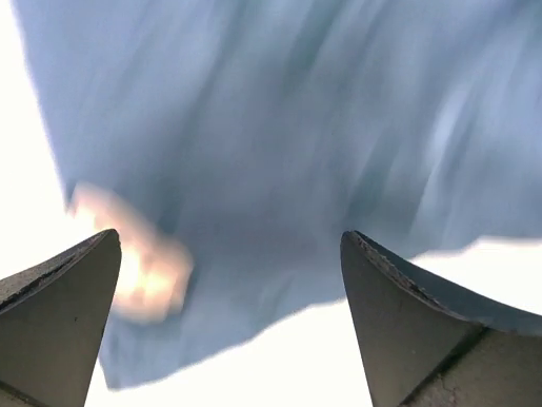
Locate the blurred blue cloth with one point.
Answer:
[280, 91]

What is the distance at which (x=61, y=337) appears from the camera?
0.101 meters

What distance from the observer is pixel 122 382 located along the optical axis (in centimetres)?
35.8

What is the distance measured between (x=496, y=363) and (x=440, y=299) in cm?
2.7

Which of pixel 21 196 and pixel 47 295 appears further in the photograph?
pixel 21 196

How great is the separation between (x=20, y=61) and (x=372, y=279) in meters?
0.326

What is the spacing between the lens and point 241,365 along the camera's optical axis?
369mm

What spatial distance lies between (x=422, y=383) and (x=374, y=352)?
0.032 metres

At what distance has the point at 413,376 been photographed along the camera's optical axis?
9.0 cm

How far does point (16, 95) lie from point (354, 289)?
1.028ft

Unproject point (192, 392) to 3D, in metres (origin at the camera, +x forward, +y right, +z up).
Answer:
(0.372, -0.071, -0.171)

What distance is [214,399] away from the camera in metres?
0.375

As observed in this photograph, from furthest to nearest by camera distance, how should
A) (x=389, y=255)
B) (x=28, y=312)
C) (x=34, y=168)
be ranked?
(x=34, y=168), (x=389, y=255), (x=28, y=312)

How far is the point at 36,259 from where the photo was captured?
13.47 inches

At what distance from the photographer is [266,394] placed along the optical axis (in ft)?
1.233

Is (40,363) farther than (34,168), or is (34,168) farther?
(34,168)

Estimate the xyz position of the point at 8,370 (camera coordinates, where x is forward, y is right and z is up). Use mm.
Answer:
(78, -51, -33)

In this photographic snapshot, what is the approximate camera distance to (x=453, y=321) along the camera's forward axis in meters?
0.073
